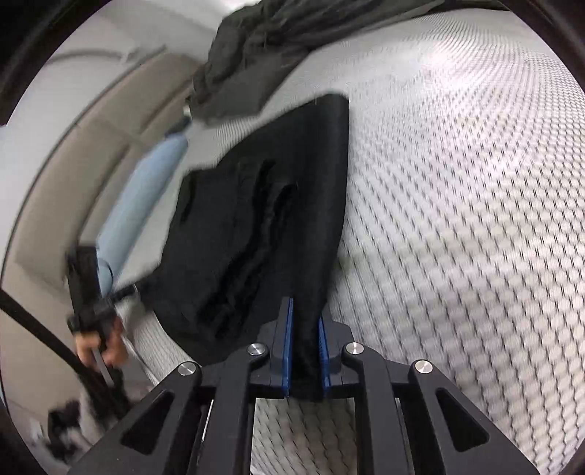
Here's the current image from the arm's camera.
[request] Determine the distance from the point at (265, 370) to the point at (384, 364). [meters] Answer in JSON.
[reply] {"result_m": 0.04}
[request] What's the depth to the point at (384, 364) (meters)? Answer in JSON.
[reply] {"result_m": 0.06}
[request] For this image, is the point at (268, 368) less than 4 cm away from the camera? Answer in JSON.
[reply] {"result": false}
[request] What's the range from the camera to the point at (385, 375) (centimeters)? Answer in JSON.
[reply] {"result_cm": 6}
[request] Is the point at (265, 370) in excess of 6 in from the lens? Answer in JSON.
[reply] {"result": false}
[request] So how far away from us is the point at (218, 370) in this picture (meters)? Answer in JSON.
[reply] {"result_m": 0.06}
